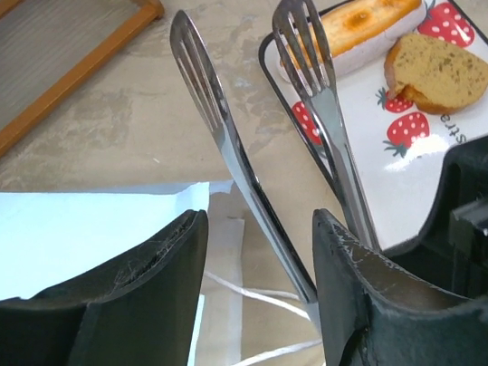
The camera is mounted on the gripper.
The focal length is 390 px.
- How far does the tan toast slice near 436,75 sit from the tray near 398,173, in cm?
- Just about 12.5 cm.
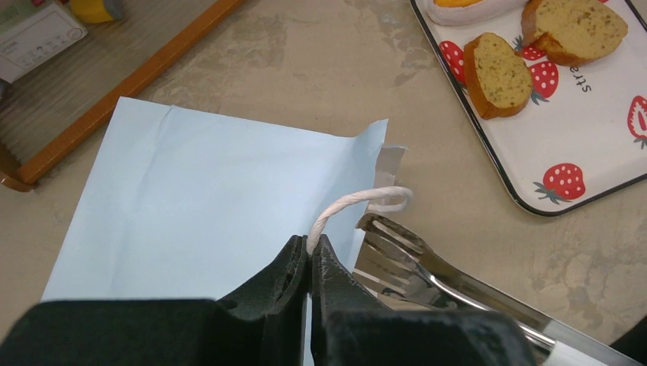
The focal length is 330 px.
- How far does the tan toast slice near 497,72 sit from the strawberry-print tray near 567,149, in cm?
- Just about 12.7 cm.
